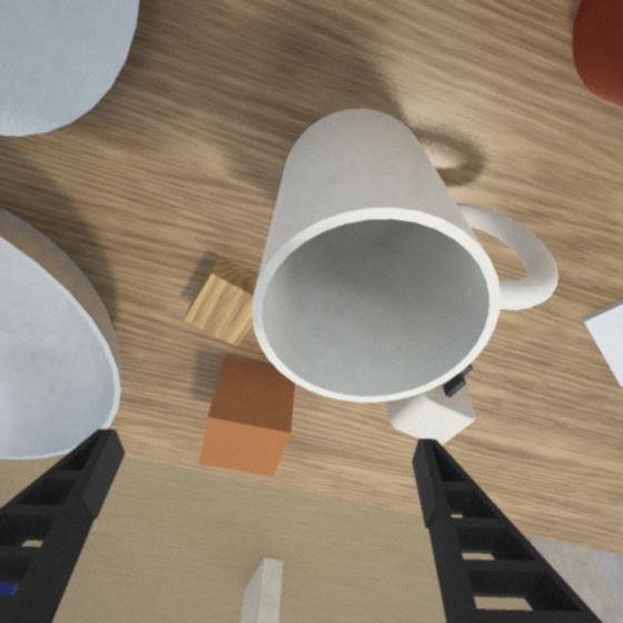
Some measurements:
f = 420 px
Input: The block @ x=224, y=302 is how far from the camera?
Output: About 9.4 inches
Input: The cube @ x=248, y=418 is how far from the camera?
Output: About 10.2 inches
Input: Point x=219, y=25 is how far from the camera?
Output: About 6.9 inches
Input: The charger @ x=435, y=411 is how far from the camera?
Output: About 10.0 inches
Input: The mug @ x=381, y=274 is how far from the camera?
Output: About 8.2 inches
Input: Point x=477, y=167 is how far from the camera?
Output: About 8.2 inches
